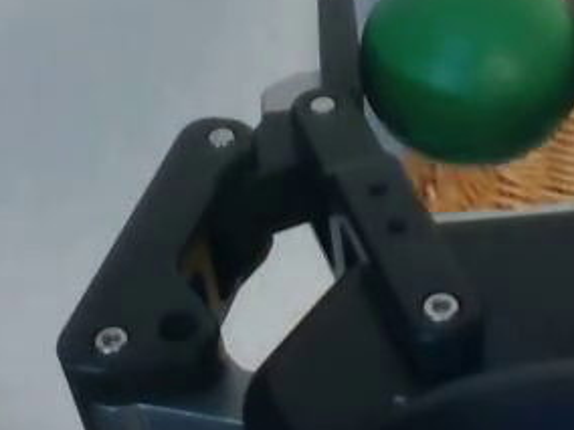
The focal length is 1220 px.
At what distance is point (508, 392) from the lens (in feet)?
0.39

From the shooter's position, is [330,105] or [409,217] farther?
[330,105]

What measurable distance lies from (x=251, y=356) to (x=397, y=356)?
1.451 feet

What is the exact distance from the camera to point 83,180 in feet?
1.68

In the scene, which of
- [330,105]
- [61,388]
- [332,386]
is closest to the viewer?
[332,386]

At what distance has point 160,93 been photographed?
1.553ft

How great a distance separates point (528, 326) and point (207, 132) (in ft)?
0.22

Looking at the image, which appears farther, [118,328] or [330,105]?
[330,105]

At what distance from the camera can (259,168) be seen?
18.3 cm

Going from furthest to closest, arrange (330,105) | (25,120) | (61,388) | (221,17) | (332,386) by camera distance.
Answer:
(61,388) > (25,120) > (221,17) > (330,105) > (332,386)

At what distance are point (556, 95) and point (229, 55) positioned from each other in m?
0.27

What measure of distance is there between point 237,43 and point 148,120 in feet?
0.18

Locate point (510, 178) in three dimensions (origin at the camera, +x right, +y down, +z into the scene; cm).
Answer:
(8.6, -1.4, 47.0)

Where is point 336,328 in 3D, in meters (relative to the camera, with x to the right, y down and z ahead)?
(0.006, 0.013, 0.143)

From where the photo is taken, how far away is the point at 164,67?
46.5 centimetres

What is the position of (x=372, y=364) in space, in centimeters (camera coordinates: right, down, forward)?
(1.0, 1.7, 13.7)

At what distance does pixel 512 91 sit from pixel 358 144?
0.124 feet

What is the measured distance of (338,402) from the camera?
0.13m

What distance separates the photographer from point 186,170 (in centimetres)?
17.7

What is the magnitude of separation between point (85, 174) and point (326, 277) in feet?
0.37

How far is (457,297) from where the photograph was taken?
0.438ft

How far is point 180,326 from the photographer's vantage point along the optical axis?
0.15 metres

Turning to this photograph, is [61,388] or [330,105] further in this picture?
[61,388]
